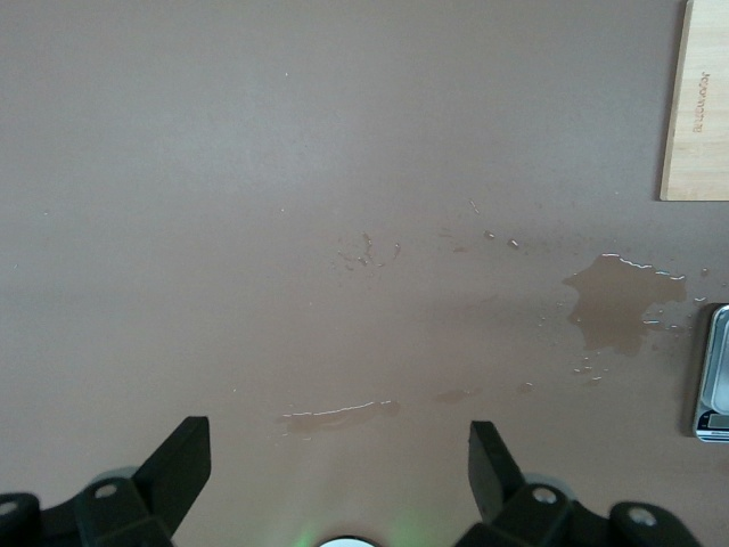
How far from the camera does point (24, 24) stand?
576mm

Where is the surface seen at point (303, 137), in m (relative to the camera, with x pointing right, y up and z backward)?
(-0.086, 0.188, -0.588)

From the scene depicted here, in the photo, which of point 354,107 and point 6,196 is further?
point 6,196

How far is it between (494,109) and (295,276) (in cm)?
34.8

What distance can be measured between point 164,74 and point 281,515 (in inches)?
26.86

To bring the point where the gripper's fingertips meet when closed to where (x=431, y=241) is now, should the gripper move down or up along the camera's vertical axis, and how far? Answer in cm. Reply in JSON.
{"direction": "up", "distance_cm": 11.4}

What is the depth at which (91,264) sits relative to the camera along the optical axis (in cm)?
64.1

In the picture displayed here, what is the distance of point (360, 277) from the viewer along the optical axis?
0.62 meters

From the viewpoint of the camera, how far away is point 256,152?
1.952 feet

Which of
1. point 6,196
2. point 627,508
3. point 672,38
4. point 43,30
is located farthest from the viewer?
point 6,196

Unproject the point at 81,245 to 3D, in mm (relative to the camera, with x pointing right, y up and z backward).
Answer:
(-417, 48, -636)

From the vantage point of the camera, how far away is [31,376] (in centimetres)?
68.5

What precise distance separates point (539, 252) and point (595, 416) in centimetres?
26.5

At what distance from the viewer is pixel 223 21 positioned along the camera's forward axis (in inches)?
22.15

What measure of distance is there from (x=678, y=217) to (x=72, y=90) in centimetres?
83.0

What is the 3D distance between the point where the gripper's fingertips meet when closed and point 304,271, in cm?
47.5

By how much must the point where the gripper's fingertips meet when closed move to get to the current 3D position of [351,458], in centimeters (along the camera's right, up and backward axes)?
(-1.6, -21.9, -52.2)

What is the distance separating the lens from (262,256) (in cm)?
62.5

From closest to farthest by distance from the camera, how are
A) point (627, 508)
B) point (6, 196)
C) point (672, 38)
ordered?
point (627, 508) → point (672, 38) → point (6, 196)

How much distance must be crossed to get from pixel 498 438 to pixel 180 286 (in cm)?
59.6

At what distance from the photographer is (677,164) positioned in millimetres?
560

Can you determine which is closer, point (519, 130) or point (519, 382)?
point (519, 130)

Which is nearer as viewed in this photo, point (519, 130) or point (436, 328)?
point (519, 130)

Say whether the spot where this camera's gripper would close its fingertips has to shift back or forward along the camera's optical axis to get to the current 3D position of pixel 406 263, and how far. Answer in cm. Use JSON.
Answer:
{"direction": "forward", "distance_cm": 45.3}

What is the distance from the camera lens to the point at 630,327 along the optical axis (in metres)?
0.62

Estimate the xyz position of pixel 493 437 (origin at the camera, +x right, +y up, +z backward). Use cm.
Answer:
(3.8, -4.8, -13.4)

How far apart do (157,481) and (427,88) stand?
1.828ft
